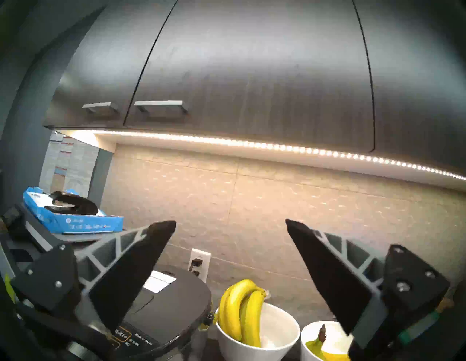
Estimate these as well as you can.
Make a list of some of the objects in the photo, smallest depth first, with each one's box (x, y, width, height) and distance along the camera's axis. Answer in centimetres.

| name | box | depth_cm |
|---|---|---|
| dark wood cabinet | [125, 0, 249, 152] | 28.2 |
| yellow banana | [242, 290, 23, 57] | 35.7 |
| yellow banana | [218, 284, 18, 52] | 38.0 |
| dark wood cabinet | [44, 0, 131, 128] | 40.6 |
| white bowl | [216, 303, 84, 58] | 42.7 |
| yellow banana | [225, 279, 40, 62] | 47.1 |
| white power outlet | [188, 249, 23, 34] | 60.8 |

